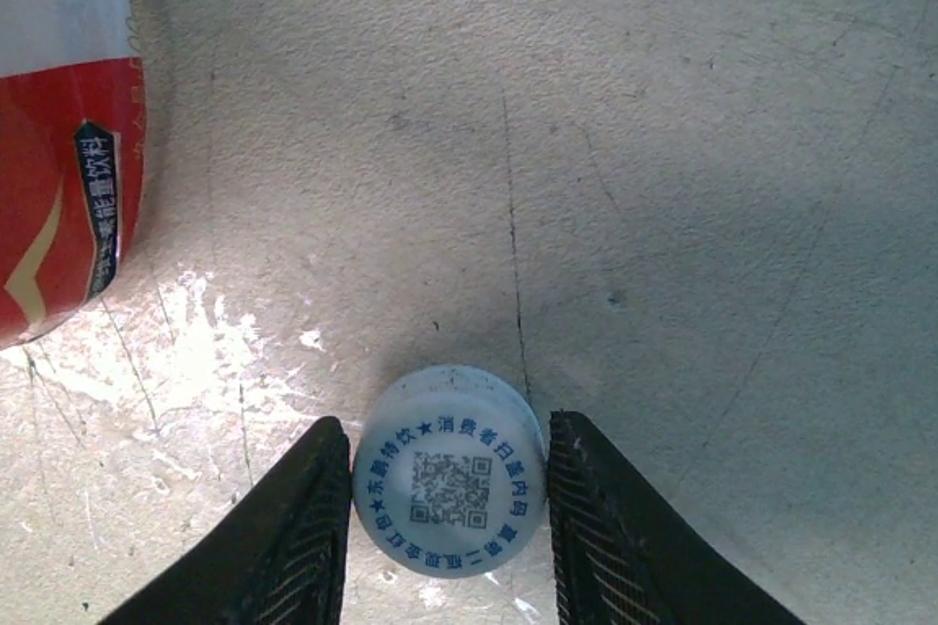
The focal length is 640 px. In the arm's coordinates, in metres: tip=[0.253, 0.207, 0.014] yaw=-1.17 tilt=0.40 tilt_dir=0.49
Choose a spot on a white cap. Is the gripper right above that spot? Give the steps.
White cap: at (449, 462)
Where the gripper would land: (450, 447)
Offset right in the picture ≈ 0.001 m
Offset up in the picture ≈ -0.001 m
Picture right, in the arm's axes = (cos(yaw), sin(yaw)) = (cos(-1.17), sin(-1.17)) = (0.390, -0.921)
Picture up, in the arm's axes = (-sin(yaw), cos(yaw)) = (0.921, 0.390)
Move = offset right * picture right + offset up * picture up = 0.001 * (0.390, -0.921) + (-0.001) * (0.921, 0.390) = (-0.001, -0.001) m
Goal = tip + move = (0.253, 0.207) + (-0.001, -0.001) = (0.252, 0.206) m
Length of the move = sqrt((-0.001)^2 + (-0.001)^2) = 0.001 m
Lined up (within 0.02 m)? 0.001 < 0.02, so yes
